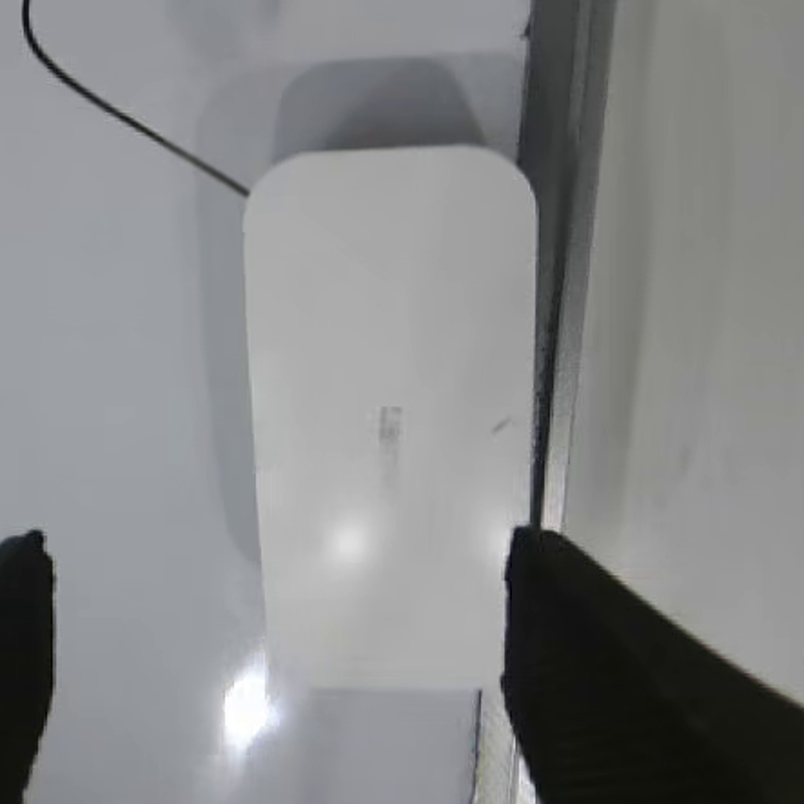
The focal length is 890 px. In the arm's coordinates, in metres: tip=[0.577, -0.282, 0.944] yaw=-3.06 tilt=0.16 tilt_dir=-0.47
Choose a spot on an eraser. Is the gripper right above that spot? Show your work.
Eraser: at (389, 409)
Spot straight below the gripper: (318, 393)
Offset right in the picture ≈ 0.016 m
Offset up in the picture ≈ -0.003 m
Picture right, in the arm's axes = (cos(yaw), sin(yaw)) = (cos(-3.06), sin(-3.06)) = (-0.997, -0.082)
Picture up, in the arm's axes = (-sin(yaw), cos(yaw)) = (0.082, -0.997)
Move = offset right × picture right + offset up × picture up = 0.016 × (-0.997, -0.082) + (-0.003) × (0.082, -0.997) = (-0.016, 0.002) m
New position = tip + move = (0.577, -0.282) + (-0.016, 0.002) = (0.561, -0.280) m
Distance to move = √((-0.016)² + 0.002²) = 0.016 m
Lined up (within 0.02 m)? 0.016 < 0.02, so yes
